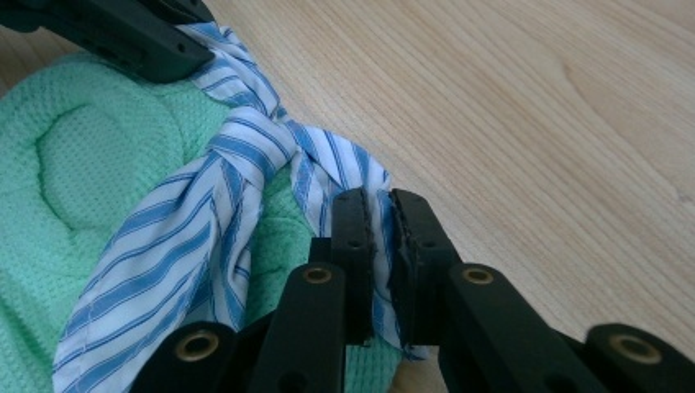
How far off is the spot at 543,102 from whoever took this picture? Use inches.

approx. 4.8 inches

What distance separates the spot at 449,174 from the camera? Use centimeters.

approx. 11.7 centimeters

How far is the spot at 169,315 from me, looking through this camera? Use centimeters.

approx. 7.7 centimeters

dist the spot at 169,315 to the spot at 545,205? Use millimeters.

approx. 110 millimeters

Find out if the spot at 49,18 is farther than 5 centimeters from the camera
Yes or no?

yes

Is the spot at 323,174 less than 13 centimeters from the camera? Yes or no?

yes

